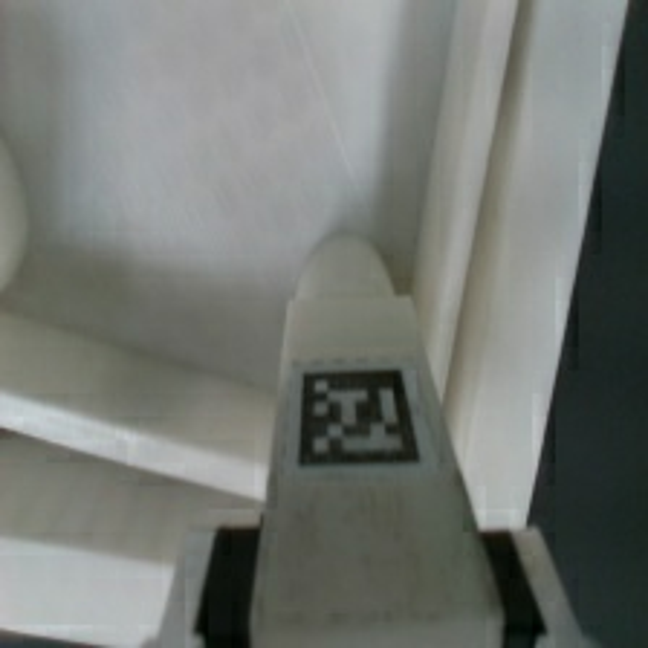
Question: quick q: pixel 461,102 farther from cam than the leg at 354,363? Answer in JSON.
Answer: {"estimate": true}

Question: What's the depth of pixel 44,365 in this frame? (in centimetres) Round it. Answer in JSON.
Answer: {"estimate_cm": 13}

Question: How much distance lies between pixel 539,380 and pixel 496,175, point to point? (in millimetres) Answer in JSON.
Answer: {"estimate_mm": 34}

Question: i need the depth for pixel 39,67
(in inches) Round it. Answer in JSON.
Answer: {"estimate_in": 5}

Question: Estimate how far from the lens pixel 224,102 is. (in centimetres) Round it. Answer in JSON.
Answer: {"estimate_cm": 13}

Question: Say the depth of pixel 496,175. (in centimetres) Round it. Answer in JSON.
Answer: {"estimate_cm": 11}

